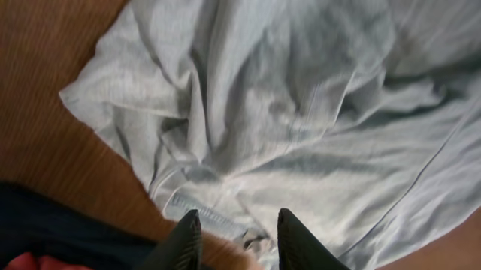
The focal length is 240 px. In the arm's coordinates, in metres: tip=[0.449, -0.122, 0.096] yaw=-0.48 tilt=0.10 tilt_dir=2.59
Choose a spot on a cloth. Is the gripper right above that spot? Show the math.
Cloth: pixel (269, 106)
Where the gripper would land: (249, 149)
Gap right in the picture ≈ 0.010 m
Gap up in the picture ≈ 0.024 m
Picture right, in the arm's axes = (cos(yaw), sin(yaw)) = (cos(-0.48), sin(-0.48)) = (0.887, -0.462)
Picture up, in the arm's axes = (-sin(yaw), cos(yaw)) = (0.462, 0.887)
Move = gap right * picture right + gap up * picture up = 0.010 * (0.887, -0.462) + 0.024 * (0.462, 0.887) = (0.020, 0.017) m
Goal = tip + move = (0.449, -0.122) + (0.020, 0.017) = (0.469, -0.105) m
Length of the move = sqrt(0.020^2 + 0.017^2) = 0.026 m
Lined up (within 0.02 m)? 0.026 >= 0.02, so no
